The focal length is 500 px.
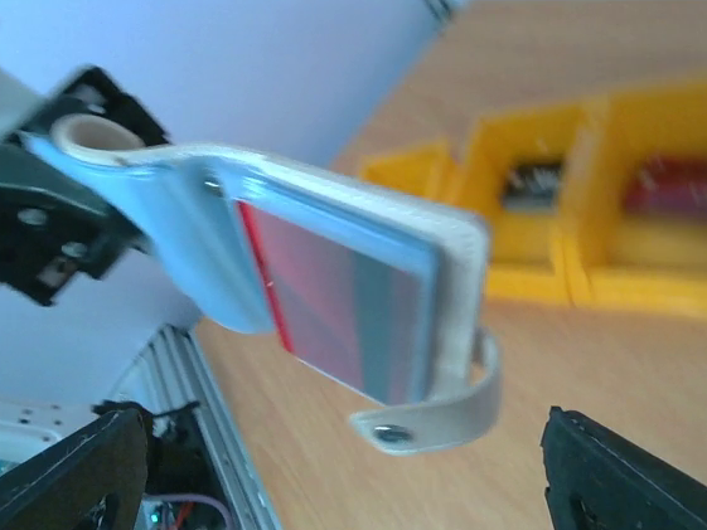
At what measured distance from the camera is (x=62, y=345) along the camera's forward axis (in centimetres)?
78.0

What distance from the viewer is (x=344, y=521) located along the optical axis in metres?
0.456

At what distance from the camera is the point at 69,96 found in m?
0.220

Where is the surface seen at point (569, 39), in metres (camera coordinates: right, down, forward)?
(0.261, -0.273, 0.600)

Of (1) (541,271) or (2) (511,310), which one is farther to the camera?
(2) (511,310)

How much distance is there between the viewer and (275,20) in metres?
0.733

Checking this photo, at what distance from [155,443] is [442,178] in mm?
432

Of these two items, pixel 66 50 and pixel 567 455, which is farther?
pixel 66 50

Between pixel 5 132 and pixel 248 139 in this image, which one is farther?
pixel 248 139

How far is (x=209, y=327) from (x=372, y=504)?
1.378 ft

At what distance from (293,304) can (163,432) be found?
23.83 inches

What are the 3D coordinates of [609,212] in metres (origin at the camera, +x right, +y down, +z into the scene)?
(0.212, -0.044, 0.414)

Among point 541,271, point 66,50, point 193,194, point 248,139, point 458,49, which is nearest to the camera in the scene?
point 193,194

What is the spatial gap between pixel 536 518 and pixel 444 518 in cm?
7.5

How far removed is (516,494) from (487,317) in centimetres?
15.7

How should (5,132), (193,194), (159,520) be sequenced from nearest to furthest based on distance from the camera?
(193,194) < (5,132) < (159,520)

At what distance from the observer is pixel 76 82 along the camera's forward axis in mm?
226

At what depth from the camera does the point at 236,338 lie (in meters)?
0.712

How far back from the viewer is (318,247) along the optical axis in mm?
128

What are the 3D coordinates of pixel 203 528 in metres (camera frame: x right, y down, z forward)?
(-0.166, 0.293, 0.544)

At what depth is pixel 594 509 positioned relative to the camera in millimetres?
78

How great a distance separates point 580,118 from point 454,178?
12.5 centimetres

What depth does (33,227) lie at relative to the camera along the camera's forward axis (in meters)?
0.202
